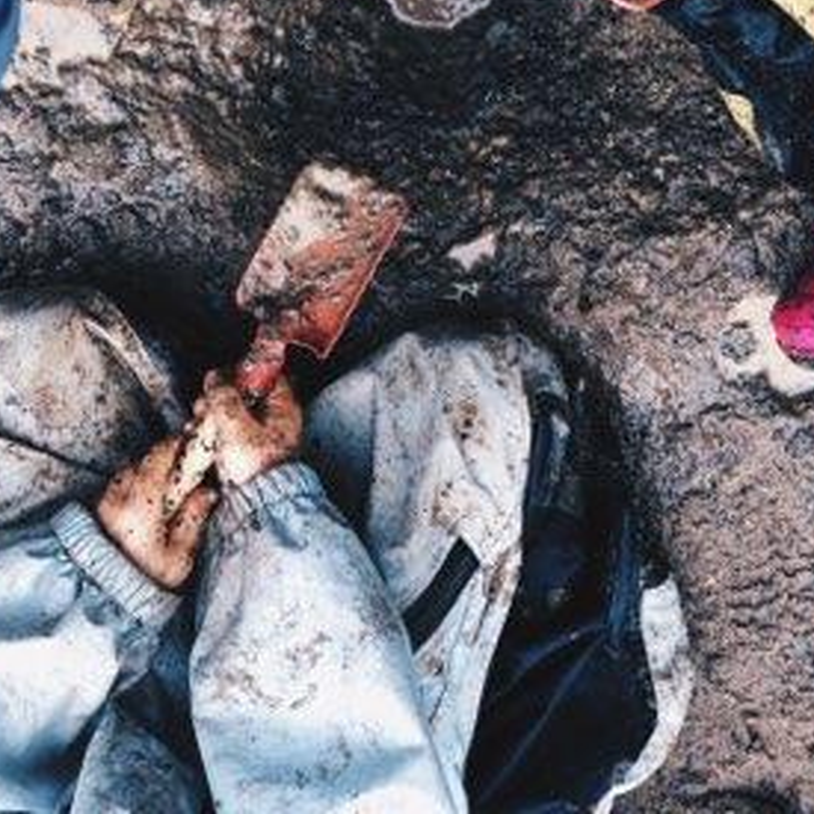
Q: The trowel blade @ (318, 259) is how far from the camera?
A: 4.2 feet
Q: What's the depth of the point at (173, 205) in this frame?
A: 4.4 feet
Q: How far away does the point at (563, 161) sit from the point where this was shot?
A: 4.4 feet
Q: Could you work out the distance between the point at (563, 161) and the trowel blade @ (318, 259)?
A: 0.5 feet
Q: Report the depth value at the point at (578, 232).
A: 4.4 feet
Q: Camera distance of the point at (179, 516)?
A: 4.1 feet
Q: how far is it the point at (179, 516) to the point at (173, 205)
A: 0.6 feet
